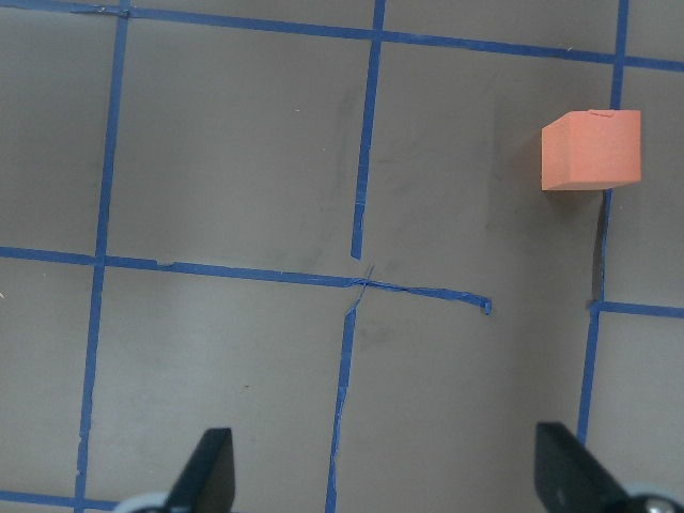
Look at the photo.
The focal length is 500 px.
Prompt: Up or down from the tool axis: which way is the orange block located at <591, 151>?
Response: For pointing at the orange block located at <591, 151>, the required vertical shift in the tool frame is up.

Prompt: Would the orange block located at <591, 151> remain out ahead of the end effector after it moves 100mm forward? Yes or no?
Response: Yes

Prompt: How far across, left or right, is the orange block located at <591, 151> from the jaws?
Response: For the orange block located at <591, 151>: 194mm to the right.

